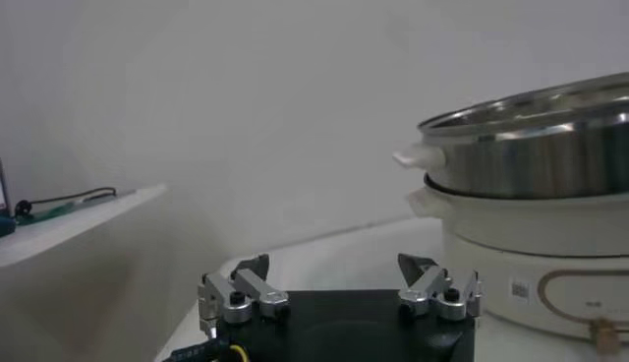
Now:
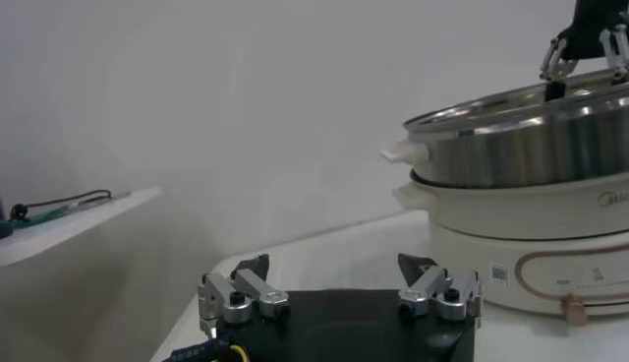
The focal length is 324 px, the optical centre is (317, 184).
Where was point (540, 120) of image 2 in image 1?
[570, 126]
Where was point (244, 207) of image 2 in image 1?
[251, 207]
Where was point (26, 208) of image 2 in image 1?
[30, 204]
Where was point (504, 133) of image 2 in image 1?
[529, 139]
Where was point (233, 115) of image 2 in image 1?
[241, 113]
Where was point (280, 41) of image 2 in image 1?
[291, 38]
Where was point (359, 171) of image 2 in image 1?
[369, 173]
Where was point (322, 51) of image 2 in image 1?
[334, 48]
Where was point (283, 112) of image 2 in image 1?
[292, 111]
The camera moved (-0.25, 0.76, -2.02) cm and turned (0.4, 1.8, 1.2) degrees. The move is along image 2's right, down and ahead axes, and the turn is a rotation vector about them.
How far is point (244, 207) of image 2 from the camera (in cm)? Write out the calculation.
Match in image 1: (251, 207)
Lens distortion: small
Without the rotation = (251, 207) rotated by (-0.4, -1.8, -1.2) degrees = (241, 211)
Parallax in y = 211 − 207 = 4 px, too small to triangulate
Estimated depth ≈ 75.0 cm
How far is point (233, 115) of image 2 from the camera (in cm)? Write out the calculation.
Match in image 1: (241, 113)
Lens distortion: small
Without the rotation = (241, 113) rotated by (-0.4, -1.8, -1.2) degrees = (229, 117)
Parallax in x = 229 − 233 = -4 px, too small to triangulate
Estimated depth ≈ 70.9 cm
